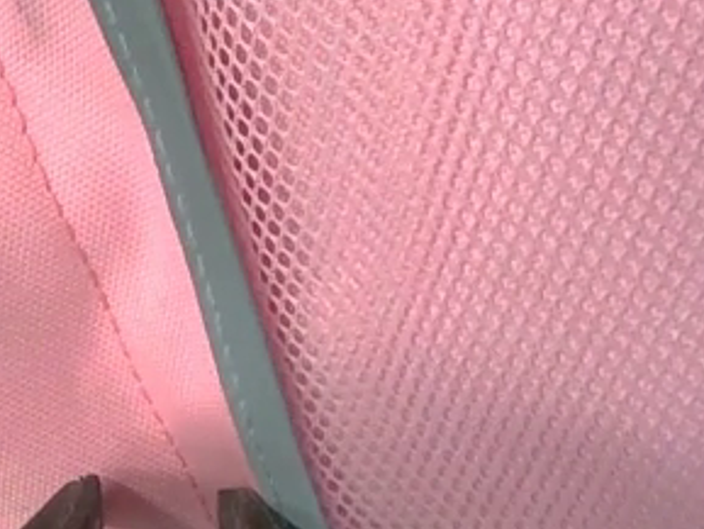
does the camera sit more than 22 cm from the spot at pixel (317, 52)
No.
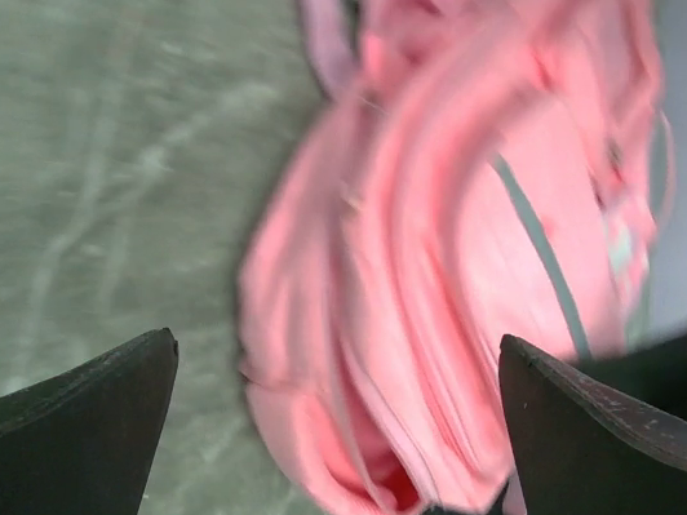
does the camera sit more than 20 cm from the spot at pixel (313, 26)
Yes.
